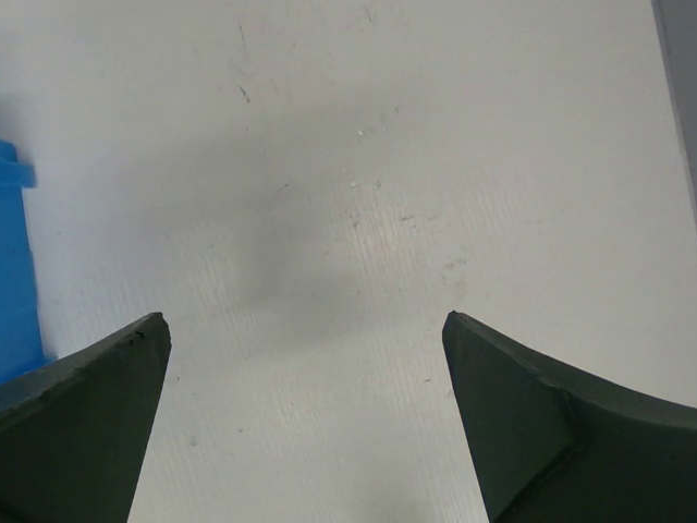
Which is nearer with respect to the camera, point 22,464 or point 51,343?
point 22,464

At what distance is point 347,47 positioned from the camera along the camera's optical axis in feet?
1.07

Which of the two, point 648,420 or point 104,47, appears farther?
point 104,47

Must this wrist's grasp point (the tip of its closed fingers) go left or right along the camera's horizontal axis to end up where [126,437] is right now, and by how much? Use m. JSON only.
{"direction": "left", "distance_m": 0.041}

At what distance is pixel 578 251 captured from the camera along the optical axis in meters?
0.36

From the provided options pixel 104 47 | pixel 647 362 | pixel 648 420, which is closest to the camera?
pixel 648 420

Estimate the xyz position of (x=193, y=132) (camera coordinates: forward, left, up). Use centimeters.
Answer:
(31.8, 10.8, 8.9)

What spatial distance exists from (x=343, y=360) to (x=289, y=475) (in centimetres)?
9.6

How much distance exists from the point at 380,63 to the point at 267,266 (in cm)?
16.2

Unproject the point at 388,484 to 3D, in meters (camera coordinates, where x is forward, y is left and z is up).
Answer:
(0.354, -0.029, -0.167)

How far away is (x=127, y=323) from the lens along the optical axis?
322 millimetres

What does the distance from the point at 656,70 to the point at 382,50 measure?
7.83 inches

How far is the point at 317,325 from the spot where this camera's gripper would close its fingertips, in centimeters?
19.2

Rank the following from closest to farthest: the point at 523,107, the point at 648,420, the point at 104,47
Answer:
the point at 648,420, the point at 104,47, the point at 523,107

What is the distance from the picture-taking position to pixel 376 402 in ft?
1.14

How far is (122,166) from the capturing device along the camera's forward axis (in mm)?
314

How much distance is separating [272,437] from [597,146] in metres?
0.32

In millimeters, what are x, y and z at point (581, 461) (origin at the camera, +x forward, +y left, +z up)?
(78, -37, -32)

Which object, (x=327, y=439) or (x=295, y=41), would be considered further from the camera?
(x=327, y=439)

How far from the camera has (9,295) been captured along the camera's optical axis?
10.93 inches

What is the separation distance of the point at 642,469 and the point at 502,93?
32.2cm

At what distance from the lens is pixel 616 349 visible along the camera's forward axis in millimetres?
369

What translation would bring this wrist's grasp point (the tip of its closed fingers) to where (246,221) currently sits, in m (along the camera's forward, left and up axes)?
(0.178, 0.059, 0.047)

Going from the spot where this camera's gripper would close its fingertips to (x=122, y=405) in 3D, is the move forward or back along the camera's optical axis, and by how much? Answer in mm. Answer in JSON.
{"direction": "back", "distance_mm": 41}

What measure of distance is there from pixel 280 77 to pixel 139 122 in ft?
0.33

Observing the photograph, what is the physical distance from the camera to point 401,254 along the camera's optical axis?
342 millimetres

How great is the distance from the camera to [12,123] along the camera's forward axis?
0.992ft
